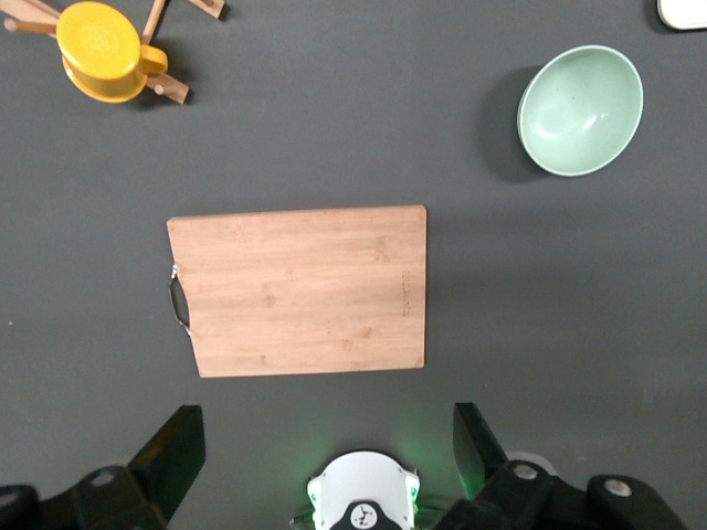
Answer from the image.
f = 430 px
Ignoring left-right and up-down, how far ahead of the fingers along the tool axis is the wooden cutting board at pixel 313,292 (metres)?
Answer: Still 0.416 metres.
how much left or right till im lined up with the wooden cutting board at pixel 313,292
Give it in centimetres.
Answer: Estimate: 4.9 centimetres left.
